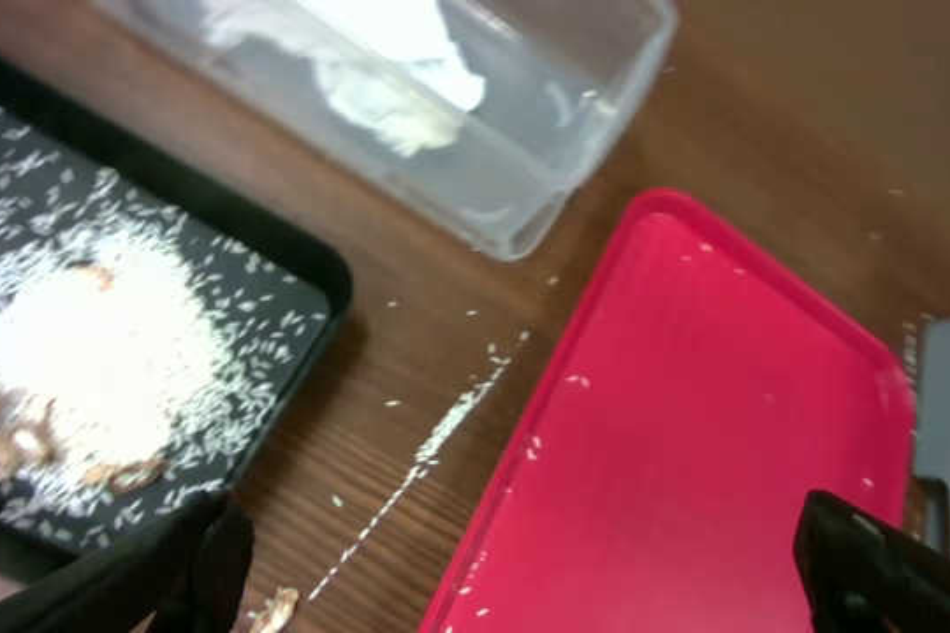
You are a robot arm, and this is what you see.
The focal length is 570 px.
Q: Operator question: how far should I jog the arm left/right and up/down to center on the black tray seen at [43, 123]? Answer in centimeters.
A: left: 25.5 centimetres, up: 3.3 centimetres
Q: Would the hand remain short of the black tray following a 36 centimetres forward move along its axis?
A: no
